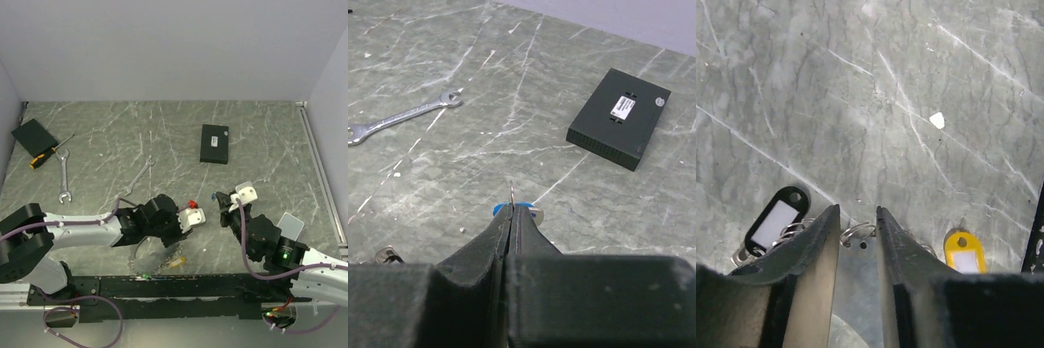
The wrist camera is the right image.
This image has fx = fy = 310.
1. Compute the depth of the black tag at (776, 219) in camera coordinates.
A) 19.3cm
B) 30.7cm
A) 19.3cm
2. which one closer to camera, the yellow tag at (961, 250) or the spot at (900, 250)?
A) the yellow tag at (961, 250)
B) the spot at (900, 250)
B) the spot at (900, 250)
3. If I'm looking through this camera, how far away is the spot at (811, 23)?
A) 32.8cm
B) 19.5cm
B) 19.5cm
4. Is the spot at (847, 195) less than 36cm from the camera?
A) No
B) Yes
B) Yes
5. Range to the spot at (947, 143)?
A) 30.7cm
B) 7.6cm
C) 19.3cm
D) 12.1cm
C) 19.3cm
